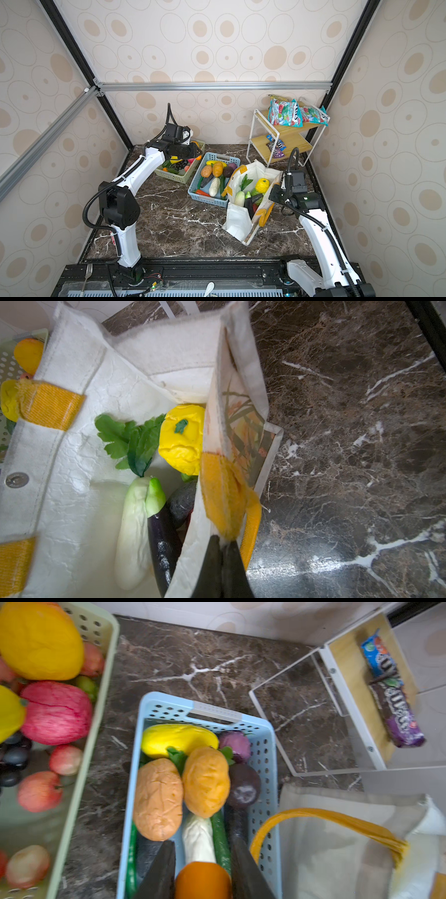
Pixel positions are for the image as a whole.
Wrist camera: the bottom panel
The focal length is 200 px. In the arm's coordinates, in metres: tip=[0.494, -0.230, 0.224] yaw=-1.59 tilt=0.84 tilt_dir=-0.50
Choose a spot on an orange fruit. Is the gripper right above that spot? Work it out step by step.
Orange fruit: pixel (202, 886)
Going straight down, the gripper lands at: (200, 853)
Gap right in the image: about -0.007 m
Gap up in the image: about -0.006 m
Image right, in the arm's axes = (cos(yaw), sin(yaw)) = (cos(-1.59), sin(-1.59)) = (-0.019, -1.000)
Image up, in the arm's axes = (-sin(yaw), cos(yaw)) = (1.000, -0.019)
Move = gap right * image right + gap up * image up = -0.007 * (-0.019, -1.000) + (-0.006) * (1.000, -0.019) = (-0.006, 0.007) m
Goal = tip + move = (0.494, -0.230) + (-0.006, 0.007) = (0.488, -0.223) m
Distance to move = sqrt((-0.006)^2 + 0.007^2) = 0.009 m
Lined up (within 0.02 m)? 0.009 < 0.02, so yes
